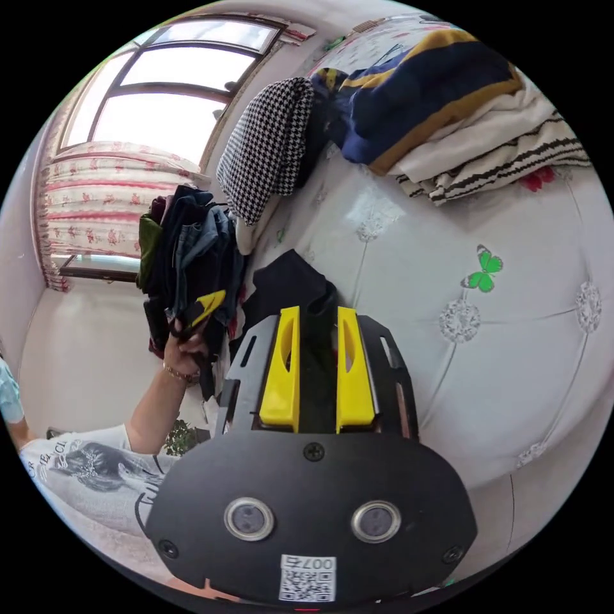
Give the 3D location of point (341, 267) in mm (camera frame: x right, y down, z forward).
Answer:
(39, -54, 203)

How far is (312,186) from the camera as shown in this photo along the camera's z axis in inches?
10.77

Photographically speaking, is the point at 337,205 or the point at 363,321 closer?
the point at 363,321

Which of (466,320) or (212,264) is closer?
(466,320)

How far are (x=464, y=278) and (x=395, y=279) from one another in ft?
0.197

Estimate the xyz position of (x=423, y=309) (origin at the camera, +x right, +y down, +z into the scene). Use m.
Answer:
(0.090, -0.003, 0.125)

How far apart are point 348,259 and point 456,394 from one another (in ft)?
0.547

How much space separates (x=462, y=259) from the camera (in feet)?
0.328

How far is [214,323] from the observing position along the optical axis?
0.725 m

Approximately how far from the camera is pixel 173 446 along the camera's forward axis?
0.719 m

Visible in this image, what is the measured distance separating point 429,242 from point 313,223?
183 millimetres

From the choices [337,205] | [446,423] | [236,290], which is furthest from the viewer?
[236,290]

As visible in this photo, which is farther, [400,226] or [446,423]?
[400,226]

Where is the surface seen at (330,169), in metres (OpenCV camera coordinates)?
(0.036, -0.235, 0.237)

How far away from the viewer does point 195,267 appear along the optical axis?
0.432 m

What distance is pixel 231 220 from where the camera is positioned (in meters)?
0.496

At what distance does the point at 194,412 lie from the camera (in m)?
1.214

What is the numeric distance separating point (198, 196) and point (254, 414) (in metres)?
0.572

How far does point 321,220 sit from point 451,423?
0.277 metres

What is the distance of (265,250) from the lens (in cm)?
42.9

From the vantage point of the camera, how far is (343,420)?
0.193 feet

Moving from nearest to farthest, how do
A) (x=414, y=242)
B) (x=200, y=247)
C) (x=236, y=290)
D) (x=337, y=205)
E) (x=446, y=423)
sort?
(x=446, y=423), (x=414, y=242), (x=337, y=205), (x=200, y=247), (x=236, y=290)
